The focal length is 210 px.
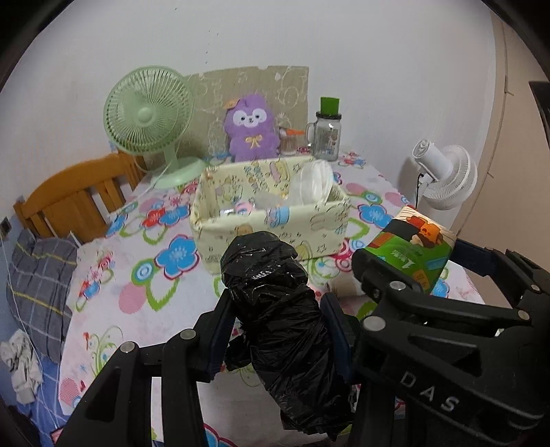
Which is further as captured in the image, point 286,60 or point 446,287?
point 286,60

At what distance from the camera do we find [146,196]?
0.473 metres

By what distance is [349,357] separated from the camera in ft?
0.208

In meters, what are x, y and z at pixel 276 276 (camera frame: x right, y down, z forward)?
(0.000, 0.018, 0.105)

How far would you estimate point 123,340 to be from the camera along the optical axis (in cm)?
20.9

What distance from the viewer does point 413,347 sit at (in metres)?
0.046

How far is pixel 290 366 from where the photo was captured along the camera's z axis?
0.086 metres

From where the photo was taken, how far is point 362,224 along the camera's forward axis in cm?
36.6

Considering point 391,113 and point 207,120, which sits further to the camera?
point 391,113

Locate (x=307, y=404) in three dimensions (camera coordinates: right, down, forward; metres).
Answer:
(0.014, 0.076, 0.076)

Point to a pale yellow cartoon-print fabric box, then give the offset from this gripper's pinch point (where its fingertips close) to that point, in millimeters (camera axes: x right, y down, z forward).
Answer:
(272, 213), offset (-6, -65, 102)

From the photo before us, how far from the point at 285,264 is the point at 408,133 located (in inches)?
35.05

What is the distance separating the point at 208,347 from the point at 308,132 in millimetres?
622

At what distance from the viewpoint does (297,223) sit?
24.9 centimetres

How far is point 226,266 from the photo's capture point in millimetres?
112

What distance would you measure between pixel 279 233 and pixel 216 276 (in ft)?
0.378

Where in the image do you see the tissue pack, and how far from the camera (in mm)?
(413, 248), 116 mm

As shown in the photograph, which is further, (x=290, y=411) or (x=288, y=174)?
(x=288, y=174)

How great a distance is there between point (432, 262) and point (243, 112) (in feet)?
1.857
